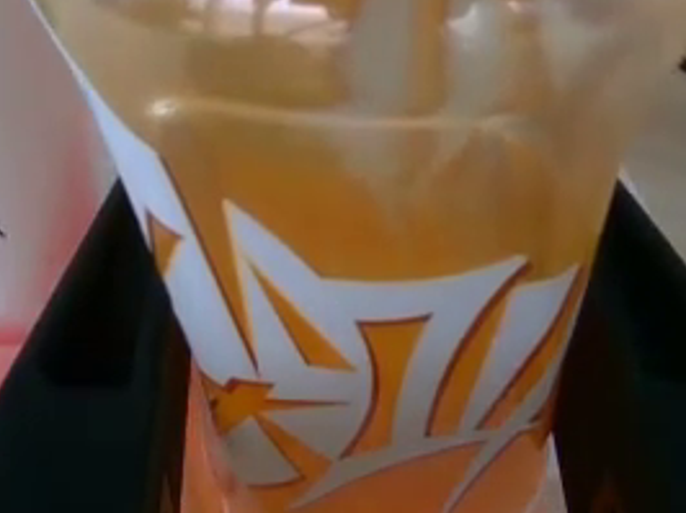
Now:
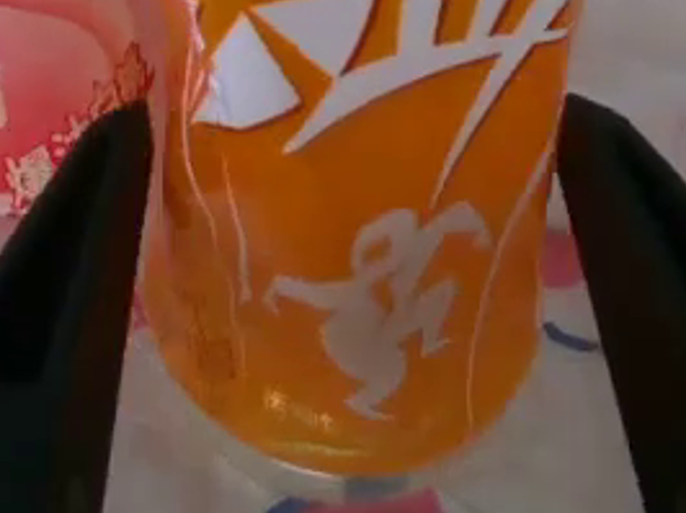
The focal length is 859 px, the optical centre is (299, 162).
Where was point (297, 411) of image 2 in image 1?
out of view
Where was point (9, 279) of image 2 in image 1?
on the gripper
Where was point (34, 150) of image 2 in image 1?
hidden
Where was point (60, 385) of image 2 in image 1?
on the gripper
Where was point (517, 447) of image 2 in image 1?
out of view
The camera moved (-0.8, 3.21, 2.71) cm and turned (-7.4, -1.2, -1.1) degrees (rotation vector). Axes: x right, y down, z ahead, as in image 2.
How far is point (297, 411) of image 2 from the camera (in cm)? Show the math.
In image 1: out of view, so can't triangulate
Depth: about 12.0 cm
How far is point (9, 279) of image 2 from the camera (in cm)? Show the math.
In image 1: it moves with the camera, so can't triangulate
Depth: about 9.1 cm
